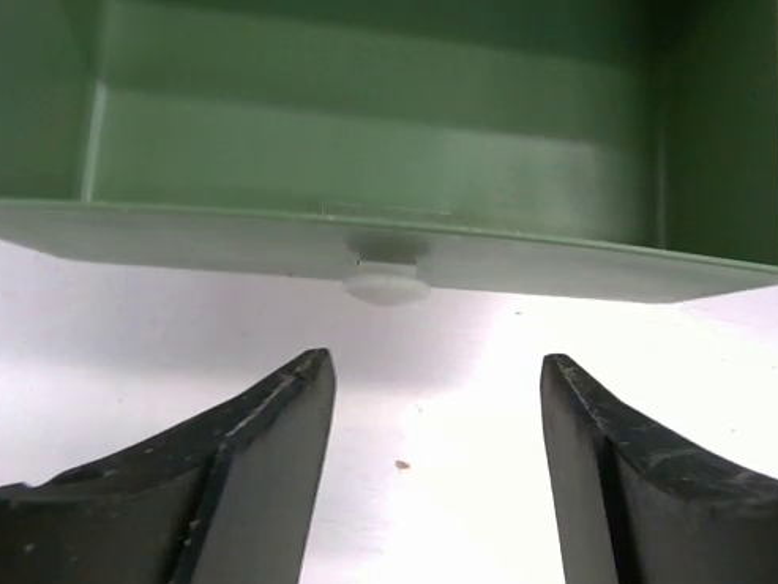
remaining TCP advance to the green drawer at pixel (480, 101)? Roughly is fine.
about 9 cm
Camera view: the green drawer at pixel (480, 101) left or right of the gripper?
right
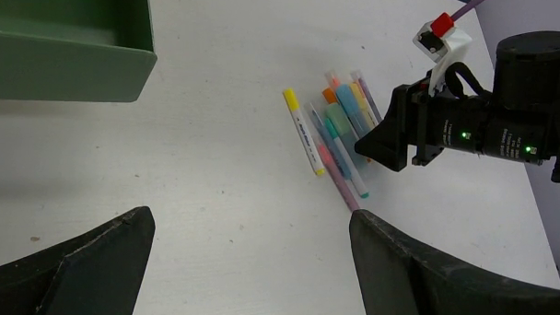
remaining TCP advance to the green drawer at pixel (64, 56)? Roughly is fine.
about 7 cm
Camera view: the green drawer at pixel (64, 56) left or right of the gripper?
left
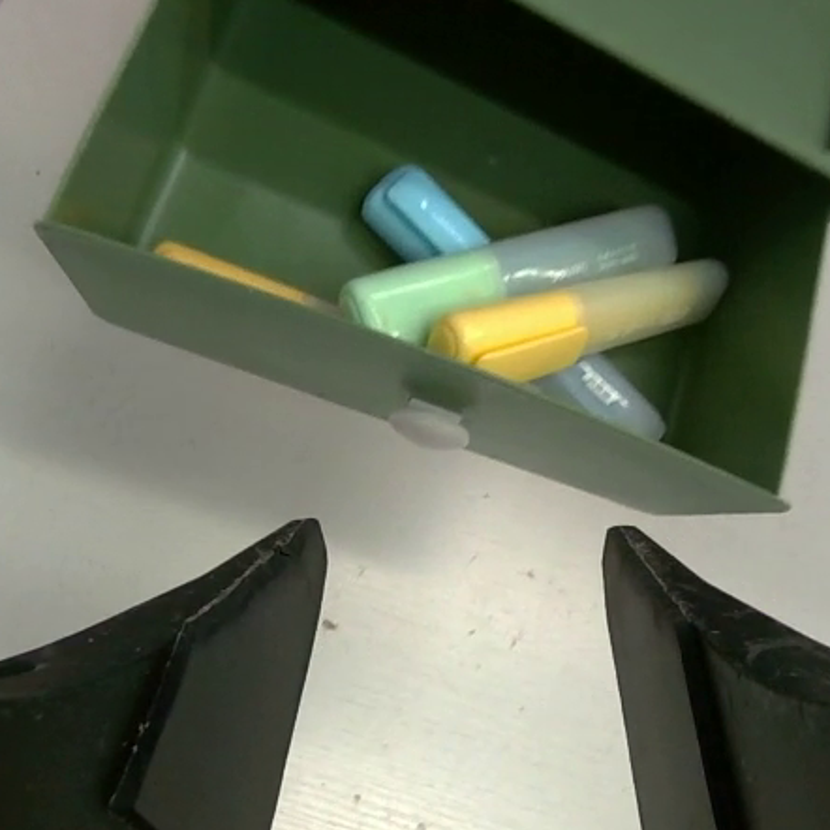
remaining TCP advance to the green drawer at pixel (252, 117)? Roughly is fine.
about 13 cm
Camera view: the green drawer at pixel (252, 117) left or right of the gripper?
left
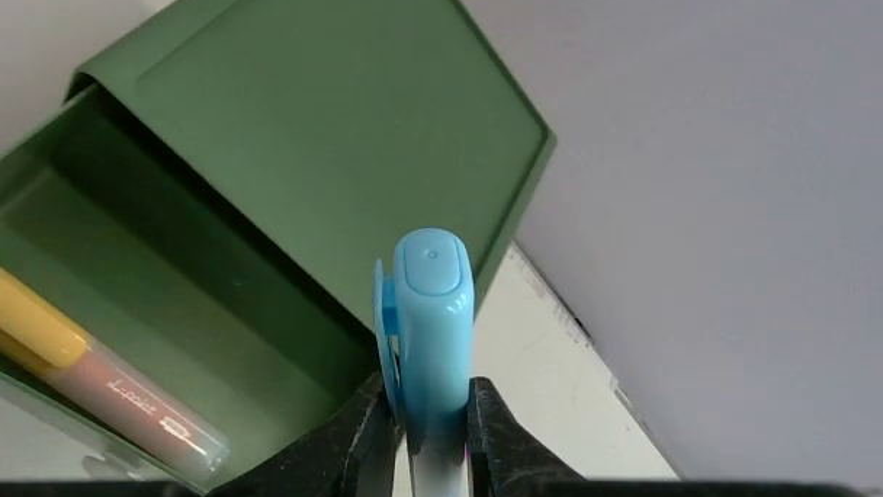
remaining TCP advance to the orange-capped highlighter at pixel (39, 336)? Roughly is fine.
about 5 cm
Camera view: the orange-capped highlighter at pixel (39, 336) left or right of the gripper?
left
